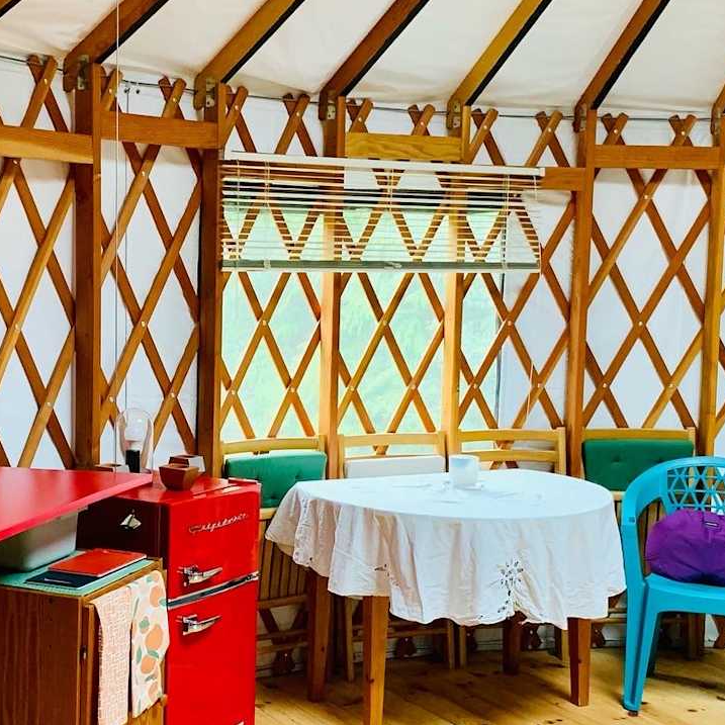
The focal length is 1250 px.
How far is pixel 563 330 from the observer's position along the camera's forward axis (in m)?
4.88

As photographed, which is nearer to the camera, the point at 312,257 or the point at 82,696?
the point at 82,696

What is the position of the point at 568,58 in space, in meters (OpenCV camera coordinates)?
(0.73, -1.08, 4.55)

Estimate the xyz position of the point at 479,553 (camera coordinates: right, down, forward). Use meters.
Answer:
(0.34, 0.56, 3.69)

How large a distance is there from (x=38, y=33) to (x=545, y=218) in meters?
2.11

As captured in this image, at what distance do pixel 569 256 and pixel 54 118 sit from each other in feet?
6.83

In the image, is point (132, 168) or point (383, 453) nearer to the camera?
point (132, 168)

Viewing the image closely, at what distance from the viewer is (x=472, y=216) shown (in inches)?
183

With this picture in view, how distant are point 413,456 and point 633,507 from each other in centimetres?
82

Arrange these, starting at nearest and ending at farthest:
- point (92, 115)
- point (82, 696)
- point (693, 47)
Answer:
point (82, 696) → point (92, 115) → point (693, 47)

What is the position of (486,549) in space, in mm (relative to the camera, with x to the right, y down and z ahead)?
(362, 549, 3693)

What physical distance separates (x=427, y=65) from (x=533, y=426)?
143 cm

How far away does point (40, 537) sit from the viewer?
117 inches

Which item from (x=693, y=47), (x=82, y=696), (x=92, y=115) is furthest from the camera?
(x=693, y=47)

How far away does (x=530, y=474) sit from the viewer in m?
4.49

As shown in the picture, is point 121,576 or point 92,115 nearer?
point 121,576

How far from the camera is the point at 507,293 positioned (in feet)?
15.7

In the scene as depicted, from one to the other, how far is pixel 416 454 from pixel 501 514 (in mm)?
1119

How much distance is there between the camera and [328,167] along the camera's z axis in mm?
4354

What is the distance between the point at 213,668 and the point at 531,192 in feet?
7.30

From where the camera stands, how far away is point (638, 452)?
4.85 m

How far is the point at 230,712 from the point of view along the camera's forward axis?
3559mm

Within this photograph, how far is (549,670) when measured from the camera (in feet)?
15.2
